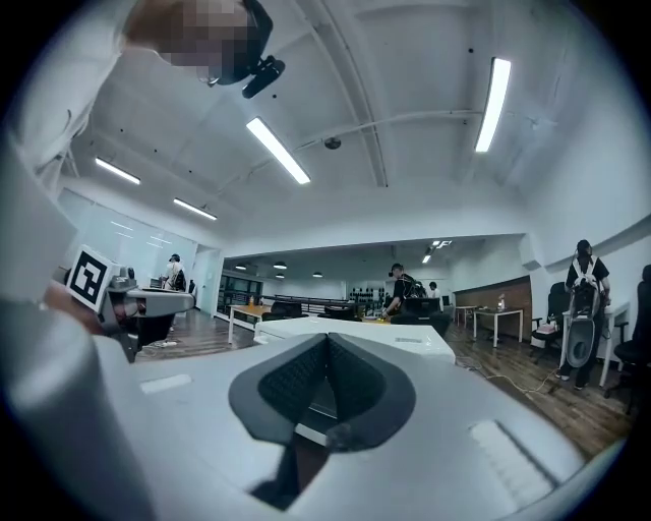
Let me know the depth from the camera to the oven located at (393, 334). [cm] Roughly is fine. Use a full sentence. Looking through the camera, the oven located at (393, 334) is about 32 cm away.
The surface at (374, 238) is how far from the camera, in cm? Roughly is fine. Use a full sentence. The distance from the camera to the surface at (374, 238) is 279 cm.
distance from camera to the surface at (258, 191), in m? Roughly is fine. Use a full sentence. The z-distance from the camera to the surface at (258, 191) is 3.53 m.
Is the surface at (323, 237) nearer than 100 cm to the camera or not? No.
